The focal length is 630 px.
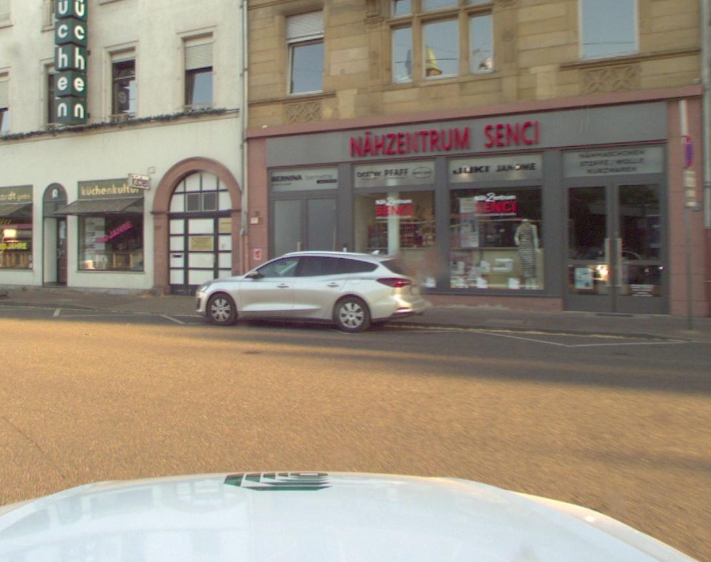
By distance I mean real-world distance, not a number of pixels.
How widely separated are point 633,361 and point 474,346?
82.8 inches

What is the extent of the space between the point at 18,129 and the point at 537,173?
16648 millimetres

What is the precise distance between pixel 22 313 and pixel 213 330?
6.36 m

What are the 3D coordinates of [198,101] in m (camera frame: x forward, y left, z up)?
(19.26, 5.05, 5.59)

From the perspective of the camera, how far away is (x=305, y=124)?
53.5ft

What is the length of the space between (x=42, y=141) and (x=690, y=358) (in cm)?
1897

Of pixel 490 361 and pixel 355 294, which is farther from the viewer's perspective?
pixel 355 294

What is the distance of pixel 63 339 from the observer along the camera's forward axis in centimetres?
988

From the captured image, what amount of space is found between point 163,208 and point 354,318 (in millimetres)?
9154

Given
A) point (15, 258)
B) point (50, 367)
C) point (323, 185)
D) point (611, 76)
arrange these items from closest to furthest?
point (50, 367)
point (611, 76)
point (323, 185)
point (15, 258)

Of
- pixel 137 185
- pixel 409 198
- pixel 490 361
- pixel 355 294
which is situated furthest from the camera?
pixel 409 198

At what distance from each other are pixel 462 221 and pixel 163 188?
8.61 m

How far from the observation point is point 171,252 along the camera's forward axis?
1834 cm

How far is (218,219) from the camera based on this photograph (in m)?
17.7

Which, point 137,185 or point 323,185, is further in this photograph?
point 137,185

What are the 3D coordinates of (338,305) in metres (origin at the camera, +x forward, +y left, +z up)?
(11.72, 0.40, -0.43)

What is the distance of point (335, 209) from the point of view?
53.8ft

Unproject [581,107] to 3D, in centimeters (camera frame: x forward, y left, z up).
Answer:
(1432, -475, 375)

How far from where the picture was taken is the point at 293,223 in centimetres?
1684

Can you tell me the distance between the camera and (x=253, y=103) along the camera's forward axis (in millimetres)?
16940

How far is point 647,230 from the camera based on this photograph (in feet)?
46.5

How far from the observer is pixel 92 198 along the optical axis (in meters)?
19.0

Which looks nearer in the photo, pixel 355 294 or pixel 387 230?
pixel 355 294
